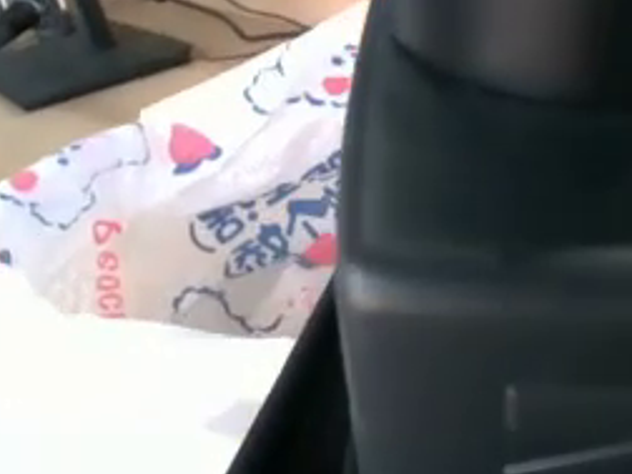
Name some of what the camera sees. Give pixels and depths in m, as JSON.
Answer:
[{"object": "bottle", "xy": [620, 334], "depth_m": 0.047}]

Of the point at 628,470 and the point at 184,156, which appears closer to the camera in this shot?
the point at 628,470

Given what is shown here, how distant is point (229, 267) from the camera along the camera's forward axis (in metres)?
0.425

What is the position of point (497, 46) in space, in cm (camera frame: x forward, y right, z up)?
(5.6, 1.3, 1.3)

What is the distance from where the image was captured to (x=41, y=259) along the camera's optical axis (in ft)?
1.220

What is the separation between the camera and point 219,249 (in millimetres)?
424

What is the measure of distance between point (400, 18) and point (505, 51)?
0.010 meters

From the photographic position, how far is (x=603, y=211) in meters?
0.049

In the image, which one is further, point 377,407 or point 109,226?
point 109,226

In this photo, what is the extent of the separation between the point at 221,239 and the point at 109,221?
0.054 meters

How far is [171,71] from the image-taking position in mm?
821

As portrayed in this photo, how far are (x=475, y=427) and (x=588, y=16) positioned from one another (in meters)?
0.028

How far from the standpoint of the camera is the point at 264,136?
395mm

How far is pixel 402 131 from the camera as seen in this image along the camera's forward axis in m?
0.057

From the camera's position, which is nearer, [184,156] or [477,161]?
[477,161]

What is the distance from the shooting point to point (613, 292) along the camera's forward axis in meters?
0.046

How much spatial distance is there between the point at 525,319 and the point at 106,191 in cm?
36.0

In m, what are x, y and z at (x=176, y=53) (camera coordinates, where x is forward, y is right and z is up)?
(0.838, -0.126, 0.173)
